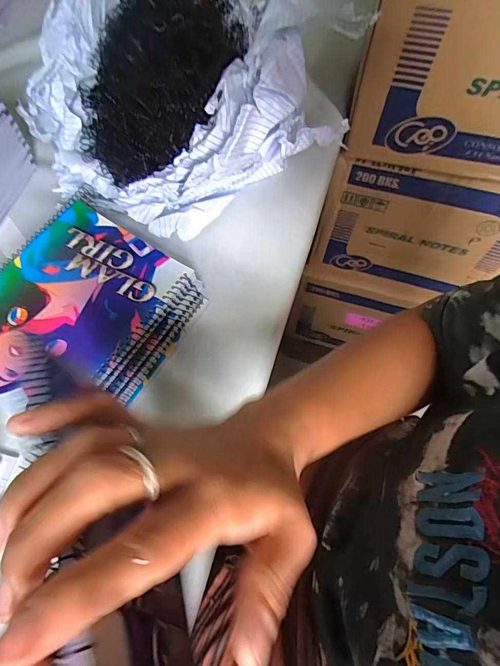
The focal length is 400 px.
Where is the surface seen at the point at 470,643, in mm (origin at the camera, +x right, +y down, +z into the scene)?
(100, 142, 180)

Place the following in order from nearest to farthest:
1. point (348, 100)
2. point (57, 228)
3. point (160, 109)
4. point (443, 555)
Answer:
point (443, 555) → point (57, 228) → point (160, 109) → point (348, 100)

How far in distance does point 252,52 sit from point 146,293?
23.8 centimetres

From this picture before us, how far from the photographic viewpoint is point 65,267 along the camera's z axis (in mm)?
376

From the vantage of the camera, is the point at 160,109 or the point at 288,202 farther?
the point at 288,202

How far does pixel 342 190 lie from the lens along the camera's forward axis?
2.194 feet

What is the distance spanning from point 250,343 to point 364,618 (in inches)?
9.70

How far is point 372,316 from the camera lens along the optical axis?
927mm

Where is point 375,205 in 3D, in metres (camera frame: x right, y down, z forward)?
(0.198, -0.201, 0.676)

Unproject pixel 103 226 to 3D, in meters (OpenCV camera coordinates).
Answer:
(-0.146, -0.105, 0.398)

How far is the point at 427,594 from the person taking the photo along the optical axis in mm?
216

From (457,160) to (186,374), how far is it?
0.444m

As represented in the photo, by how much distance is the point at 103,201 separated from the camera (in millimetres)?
450

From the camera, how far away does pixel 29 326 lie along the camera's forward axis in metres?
0.346

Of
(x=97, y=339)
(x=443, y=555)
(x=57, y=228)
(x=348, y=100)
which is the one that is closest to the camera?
(x=443, y=555)

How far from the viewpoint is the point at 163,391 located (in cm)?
37.4

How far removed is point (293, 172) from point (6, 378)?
0.390m

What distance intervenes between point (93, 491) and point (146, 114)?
1.430ft

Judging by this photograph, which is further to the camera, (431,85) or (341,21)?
(431,85)

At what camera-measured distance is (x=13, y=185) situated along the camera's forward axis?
0.488m

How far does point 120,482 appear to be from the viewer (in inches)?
4.91

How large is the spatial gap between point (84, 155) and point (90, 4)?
0.159m

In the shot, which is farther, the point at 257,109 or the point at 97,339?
the point at 257,109
